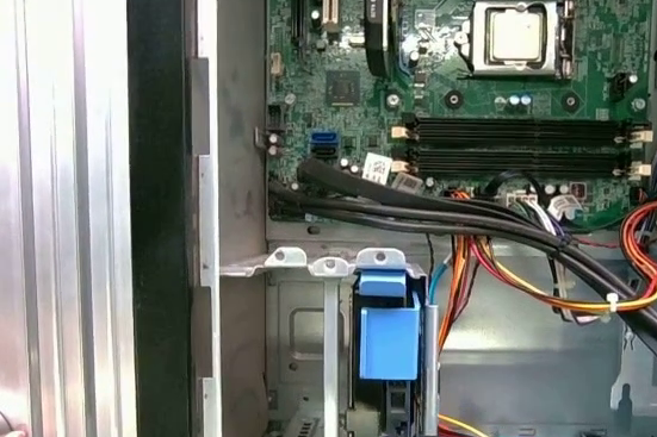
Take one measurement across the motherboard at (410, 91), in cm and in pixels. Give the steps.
Actual span ≈ 24.3 cm
Opposite edges: (268, 85), (647, 101)
Apparent span = √((647 − 268)² + (101 − 85)²) = 379 px
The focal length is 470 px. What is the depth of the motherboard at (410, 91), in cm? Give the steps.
Depth = focal length × actual span / apparent span = 470 × 24.3 / 379 = 30.1 cm
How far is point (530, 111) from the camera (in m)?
0.30
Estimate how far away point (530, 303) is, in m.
0.33
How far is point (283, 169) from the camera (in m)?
0.30
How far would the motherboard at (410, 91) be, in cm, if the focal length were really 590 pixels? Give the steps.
Depth = focal length × actual span / apparent span = 590 × 24.3 / 379 = 37.8 cm
